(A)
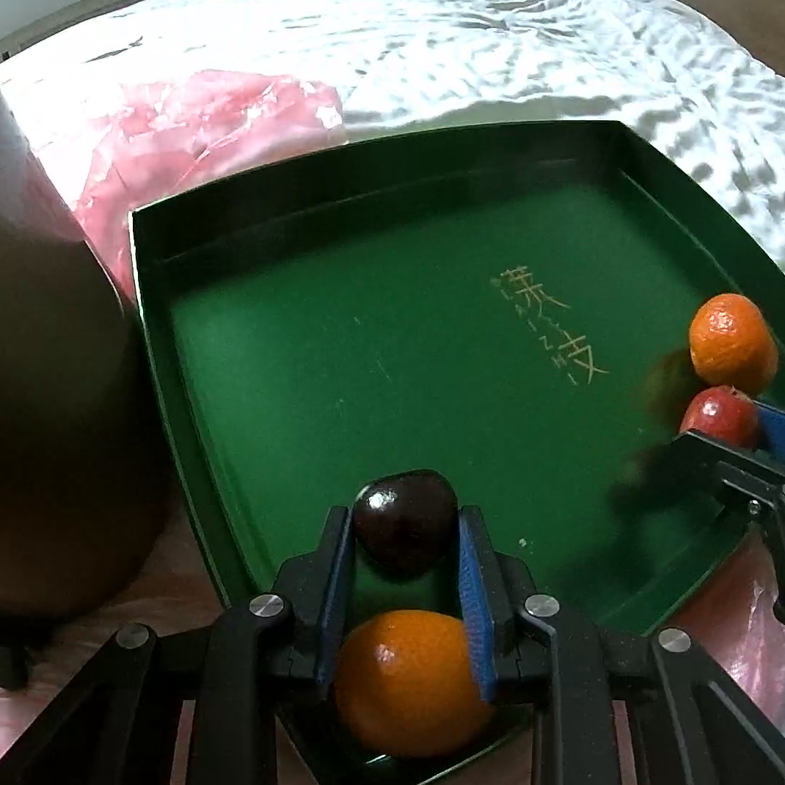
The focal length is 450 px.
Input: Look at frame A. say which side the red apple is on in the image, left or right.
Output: right
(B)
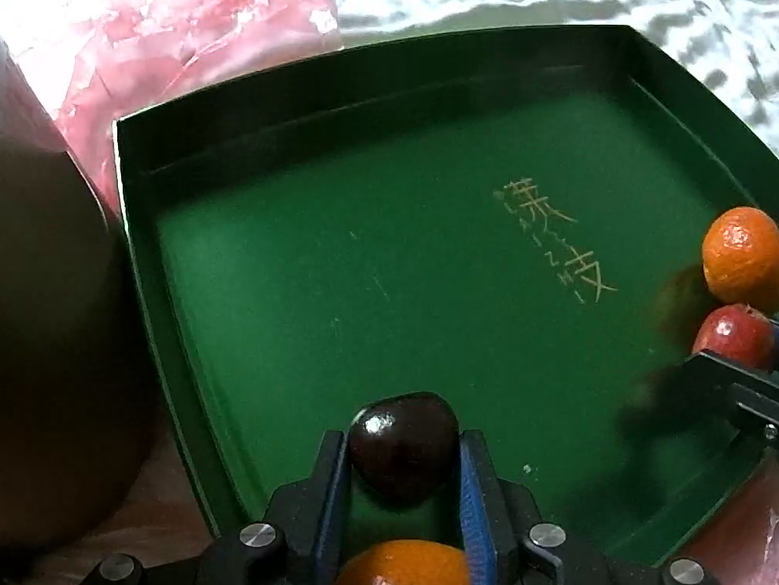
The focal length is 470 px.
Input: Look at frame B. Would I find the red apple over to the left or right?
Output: right
